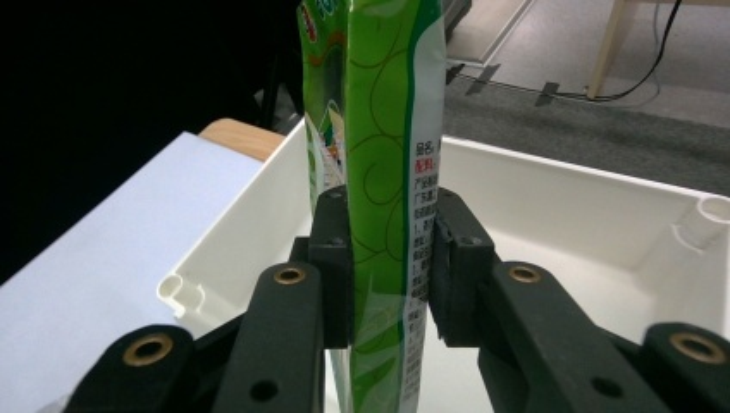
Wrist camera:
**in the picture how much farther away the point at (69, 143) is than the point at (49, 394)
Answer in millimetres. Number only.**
666

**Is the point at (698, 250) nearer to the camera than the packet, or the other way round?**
packet

